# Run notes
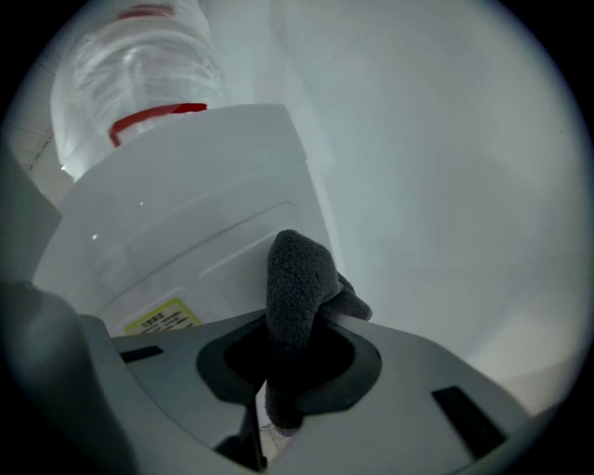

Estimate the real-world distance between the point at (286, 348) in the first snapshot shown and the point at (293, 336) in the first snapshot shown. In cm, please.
That's roughly 1.2 cm.

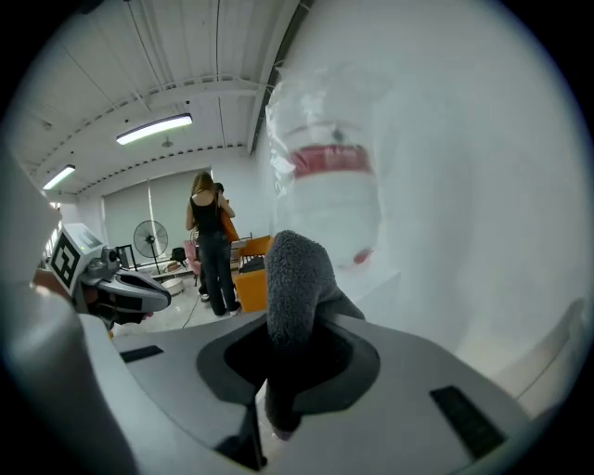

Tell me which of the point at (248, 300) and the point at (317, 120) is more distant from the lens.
Probably the point at (248, 300).

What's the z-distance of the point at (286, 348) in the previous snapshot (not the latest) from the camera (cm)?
Approximately 7.7 cm.

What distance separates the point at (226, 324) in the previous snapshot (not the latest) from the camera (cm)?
About 7.8 cm.

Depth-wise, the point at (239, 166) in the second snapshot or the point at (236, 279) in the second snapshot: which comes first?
That would be the point at (236, 279) in the second snapshot.

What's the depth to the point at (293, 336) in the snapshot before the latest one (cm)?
The point at (293, 336) in the snapshot before the latest one sits about 7.7 cm away.

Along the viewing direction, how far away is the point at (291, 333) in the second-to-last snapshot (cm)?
It's 7.7 cm away.

